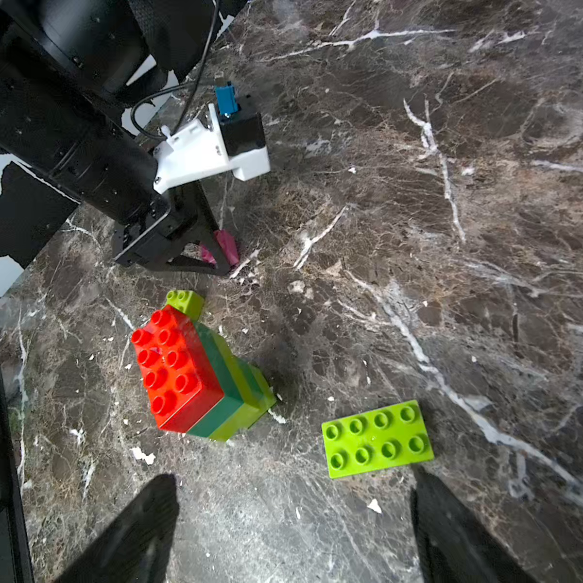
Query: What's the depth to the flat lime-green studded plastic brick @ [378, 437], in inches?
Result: 7.9 in
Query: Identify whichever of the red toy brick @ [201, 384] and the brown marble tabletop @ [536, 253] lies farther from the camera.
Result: the brown marble tabletop
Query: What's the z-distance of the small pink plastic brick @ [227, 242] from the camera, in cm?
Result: 33.2 cm
